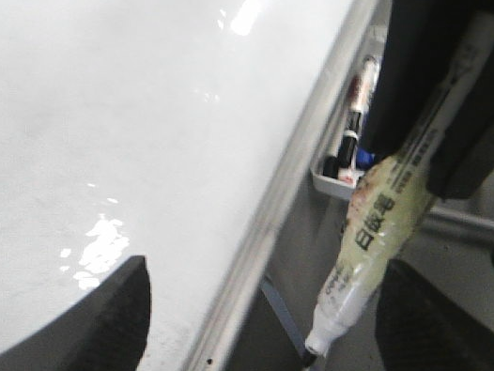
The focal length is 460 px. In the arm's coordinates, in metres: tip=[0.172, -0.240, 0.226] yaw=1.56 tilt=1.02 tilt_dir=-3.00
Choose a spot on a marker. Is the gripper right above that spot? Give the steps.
Marker: at (378, 224)
Where the gripper would land: (299, 354)
Gap right in the image: about 0.031 m
Gap up in the image: about 0.022 m
Image right, in the arm's axes = (cos(yaw), sin(yaw)) = (cos(1.56), sin(1.56)) = (0.011, 1.000)
Image up, in the arm's axes = (-sin(yaw), cos(yaw)) = (-1.000, 0.011)
Move = gap right * image right + gap up * image up = 0.031 * (0.011, 1.000) + 0.022 * (-1.000, 0.011) = (-0.022, 0.031) m
New position = tip + move = (0.172, -0.240) + (-0.022, 0.031) = (0.150, -0.209) m
Length of the move = sqrt((-0.022)^2 + 0.031^2) = 0.038 m
Lined up (within 0.02 m)? 0.038 >= 0.02, so no
